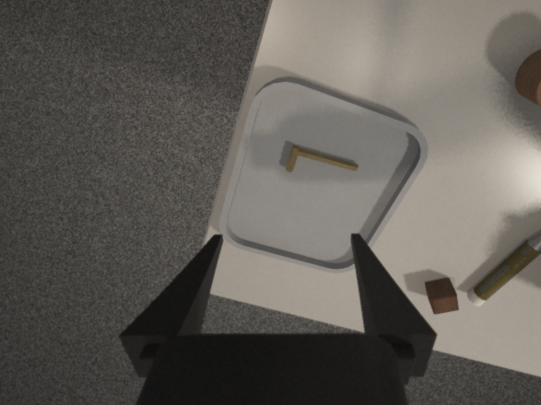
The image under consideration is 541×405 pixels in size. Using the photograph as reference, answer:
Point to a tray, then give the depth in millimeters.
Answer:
[317,190], 274 millimeters

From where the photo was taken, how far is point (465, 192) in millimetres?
264

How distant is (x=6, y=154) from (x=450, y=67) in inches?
55.54

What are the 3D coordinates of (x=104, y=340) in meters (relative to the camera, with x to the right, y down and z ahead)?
(-0.840, 0.707, 1.810)

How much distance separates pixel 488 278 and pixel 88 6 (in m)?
1.088

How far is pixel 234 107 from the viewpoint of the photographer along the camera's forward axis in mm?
1032

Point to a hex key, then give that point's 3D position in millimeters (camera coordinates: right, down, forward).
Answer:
(317,157), at (36, -34, 251)

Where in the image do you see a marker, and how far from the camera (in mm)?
[509, 268], 289 mm

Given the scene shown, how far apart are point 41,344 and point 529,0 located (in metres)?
2.326

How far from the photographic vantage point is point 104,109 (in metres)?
1.082

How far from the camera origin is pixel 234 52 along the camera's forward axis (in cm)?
94.3

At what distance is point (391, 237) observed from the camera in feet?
0.977

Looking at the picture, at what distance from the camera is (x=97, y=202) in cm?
129.3

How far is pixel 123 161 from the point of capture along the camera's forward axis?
118.2cm

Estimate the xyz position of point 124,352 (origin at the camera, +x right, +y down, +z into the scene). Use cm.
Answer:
(-76.3, 80.2, 186.7)

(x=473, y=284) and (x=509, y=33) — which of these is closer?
(x=509, y=33)

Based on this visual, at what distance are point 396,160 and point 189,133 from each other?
0.935 metres

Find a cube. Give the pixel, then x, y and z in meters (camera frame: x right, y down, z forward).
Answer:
(441,295), at (0.164, 0.089, 0.305)

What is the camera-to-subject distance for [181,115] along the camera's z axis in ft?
3.496
